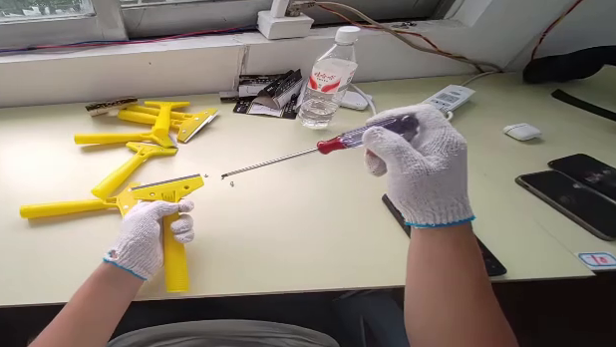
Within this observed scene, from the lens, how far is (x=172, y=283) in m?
0.345

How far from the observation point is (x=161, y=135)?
53.5cm

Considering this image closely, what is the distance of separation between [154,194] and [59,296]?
251 mm

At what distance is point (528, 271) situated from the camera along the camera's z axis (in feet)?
1.746

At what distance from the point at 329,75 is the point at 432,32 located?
342 millimetres

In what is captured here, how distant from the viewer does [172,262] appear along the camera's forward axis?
0.352m

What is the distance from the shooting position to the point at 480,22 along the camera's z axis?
0.827 metres

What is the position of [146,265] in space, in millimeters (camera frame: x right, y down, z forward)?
(-178, 141, 323)

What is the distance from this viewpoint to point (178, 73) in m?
0.650

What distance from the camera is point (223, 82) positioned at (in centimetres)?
72.2

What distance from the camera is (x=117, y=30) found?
582 millimetres

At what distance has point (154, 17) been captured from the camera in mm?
630

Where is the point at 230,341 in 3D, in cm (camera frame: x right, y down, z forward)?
(-10.7, 32.3, 44.4)

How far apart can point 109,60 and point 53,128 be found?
0.736ft

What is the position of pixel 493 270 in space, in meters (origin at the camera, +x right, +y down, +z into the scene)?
(0.209, 0.161, 0.505)

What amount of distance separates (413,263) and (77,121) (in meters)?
0.678

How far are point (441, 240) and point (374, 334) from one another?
12.41 inches
